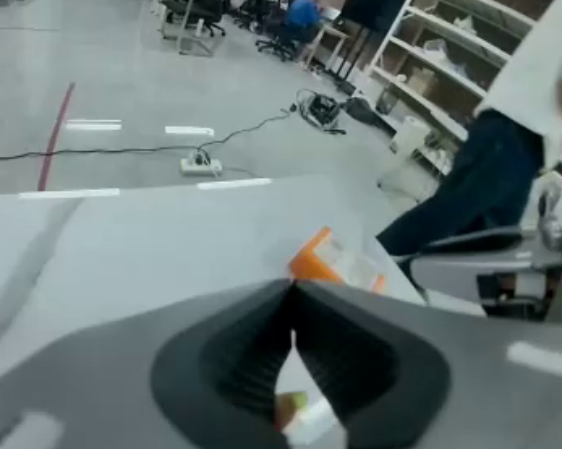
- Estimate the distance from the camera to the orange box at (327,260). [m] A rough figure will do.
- About 0.4 m.
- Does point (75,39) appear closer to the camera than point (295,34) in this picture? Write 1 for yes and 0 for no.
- 1
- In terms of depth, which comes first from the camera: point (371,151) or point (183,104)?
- Looks like point (183,104).
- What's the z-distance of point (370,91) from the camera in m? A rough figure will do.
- It's about 2.7 m away.
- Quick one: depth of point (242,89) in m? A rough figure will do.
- That's 1.9 m.
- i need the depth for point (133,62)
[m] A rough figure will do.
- I'd estimate 1.5 m.
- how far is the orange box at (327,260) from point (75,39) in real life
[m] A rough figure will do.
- Just about 2.6 m.
